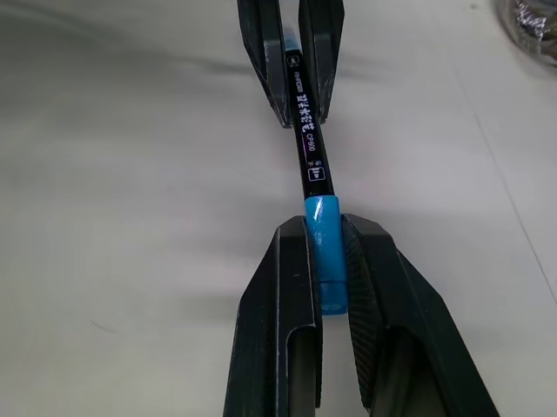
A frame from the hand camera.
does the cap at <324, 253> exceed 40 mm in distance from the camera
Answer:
Yes
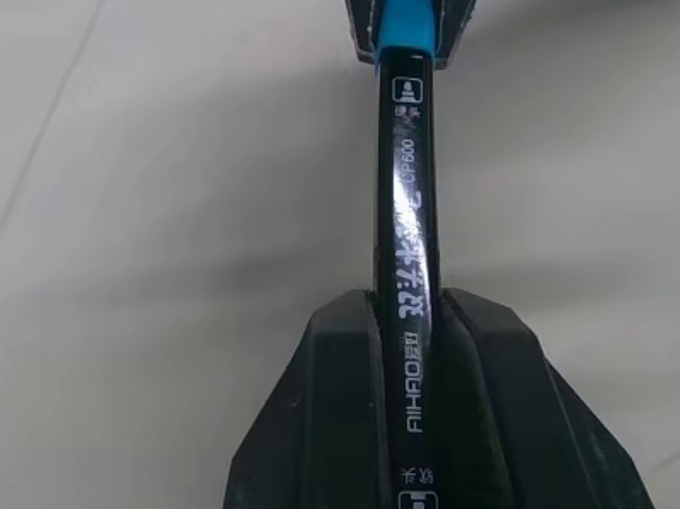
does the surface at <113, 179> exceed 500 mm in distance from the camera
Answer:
No
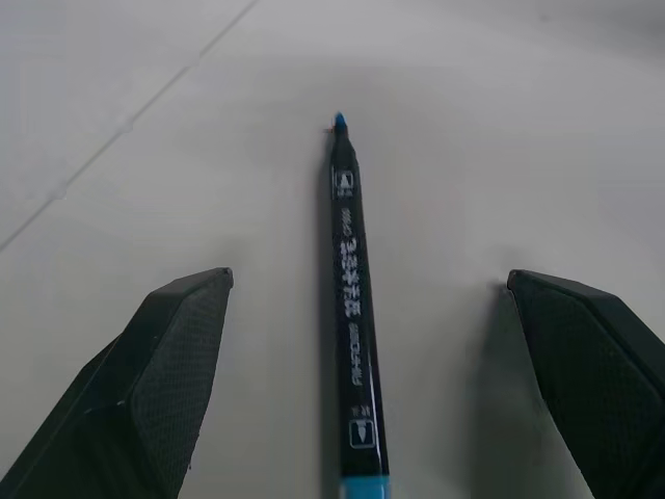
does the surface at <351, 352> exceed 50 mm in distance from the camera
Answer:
Yes
